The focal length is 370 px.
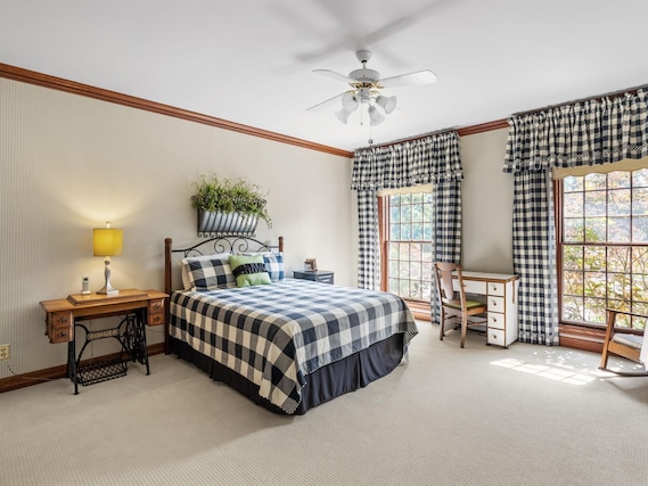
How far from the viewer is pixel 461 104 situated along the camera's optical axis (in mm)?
3915

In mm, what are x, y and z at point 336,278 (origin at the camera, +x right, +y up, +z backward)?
(214, -577, -5993)

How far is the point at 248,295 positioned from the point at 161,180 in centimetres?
165

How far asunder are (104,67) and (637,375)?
17.3 ft

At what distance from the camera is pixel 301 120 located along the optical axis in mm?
4504

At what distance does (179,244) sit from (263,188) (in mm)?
1359

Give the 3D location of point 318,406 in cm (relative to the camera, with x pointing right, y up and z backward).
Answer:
(-4, -124, -278)

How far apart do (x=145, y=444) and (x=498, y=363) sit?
10.3 ft

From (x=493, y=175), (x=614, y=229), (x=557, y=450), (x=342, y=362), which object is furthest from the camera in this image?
(x=493, y=175)

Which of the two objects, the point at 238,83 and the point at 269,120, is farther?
the point at 269,120

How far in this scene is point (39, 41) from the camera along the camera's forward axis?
2788mm

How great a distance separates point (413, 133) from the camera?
16.8ft

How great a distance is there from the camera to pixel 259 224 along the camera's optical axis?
5.03 meters

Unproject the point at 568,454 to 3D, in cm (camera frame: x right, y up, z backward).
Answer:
(144, -125, -210)

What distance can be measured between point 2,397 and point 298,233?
140 inches

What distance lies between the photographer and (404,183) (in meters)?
5.39

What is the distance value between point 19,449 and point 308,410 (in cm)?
179

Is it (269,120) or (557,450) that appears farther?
(269,120)

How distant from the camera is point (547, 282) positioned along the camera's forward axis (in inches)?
160

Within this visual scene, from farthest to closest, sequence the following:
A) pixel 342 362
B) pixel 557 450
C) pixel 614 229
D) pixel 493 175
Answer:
pixel 493 175
pixel 614 229
pixel 342 362
pixel 557 450

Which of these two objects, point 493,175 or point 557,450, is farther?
point 493,175

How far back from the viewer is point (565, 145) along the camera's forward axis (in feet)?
12.6

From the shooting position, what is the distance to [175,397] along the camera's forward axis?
3000mm
